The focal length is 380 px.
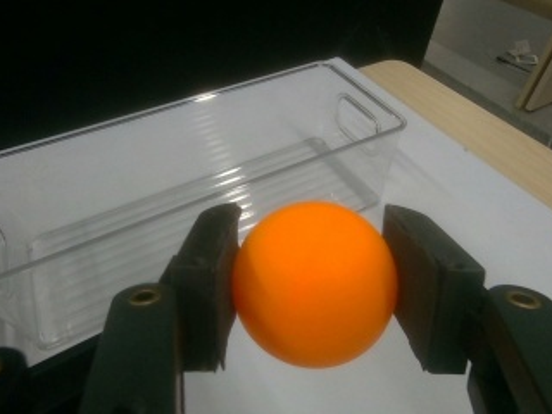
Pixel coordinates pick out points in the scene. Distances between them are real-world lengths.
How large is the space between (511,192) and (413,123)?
0.356 feet

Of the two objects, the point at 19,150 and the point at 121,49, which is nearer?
the point at 19,150

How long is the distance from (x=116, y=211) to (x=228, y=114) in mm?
114

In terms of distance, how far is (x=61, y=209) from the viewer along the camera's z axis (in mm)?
269

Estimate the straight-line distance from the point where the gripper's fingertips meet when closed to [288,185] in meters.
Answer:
0.113

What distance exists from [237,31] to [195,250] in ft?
4.236

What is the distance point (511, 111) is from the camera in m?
1.538

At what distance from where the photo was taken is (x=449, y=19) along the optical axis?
7.008ft

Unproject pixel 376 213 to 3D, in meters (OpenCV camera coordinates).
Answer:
(0.077, 0.005, 0.288)

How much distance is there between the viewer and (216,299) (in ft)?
0.210

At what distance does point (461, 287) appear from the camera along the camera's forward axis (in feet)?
0.207

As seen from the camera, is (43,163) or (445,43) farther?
(445,43)

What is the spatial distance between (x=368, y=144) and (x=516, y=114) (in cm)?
162.5

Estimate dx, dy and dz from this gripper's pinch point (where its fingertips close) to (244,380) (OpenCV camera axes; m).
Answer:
(-0.026, 0.089, 0.094)

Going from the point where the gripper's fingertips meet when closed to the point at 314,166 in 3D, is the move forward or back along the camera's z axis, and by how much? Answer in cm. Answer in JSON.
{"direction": "forward", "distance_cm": 10.8}

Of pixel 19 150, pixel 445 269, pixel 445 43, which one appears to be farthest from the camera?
pixel 445 43

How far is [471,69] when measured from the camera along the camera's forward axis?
1.772 metres

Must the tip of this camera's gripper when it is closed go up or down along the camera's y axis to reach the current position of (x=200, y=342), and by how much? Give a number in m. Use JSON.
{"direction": "down", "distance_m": 0.017}

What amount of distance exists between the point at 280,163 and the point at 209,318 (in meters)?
0.266

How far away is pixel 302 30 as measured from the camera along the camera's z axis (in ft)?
4.360

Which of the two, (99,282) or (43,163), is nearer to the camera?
(99,282)

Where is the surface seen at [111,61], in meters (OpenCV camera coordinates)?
(-0.482, -0.427, 1.091)

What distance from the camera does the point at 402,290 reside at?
78 mm

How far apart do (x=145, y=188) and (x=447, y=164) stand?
25.3 centimetres

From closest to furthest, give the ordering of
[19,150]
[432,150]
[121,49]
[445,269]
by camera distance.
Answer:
[445,269], [19,150], [432,150], [121,49]

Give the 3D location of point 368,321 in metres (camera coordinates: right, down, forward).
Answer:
(0.018, 0.022, 0.073)

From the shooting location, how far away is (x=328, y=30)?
138.1cm
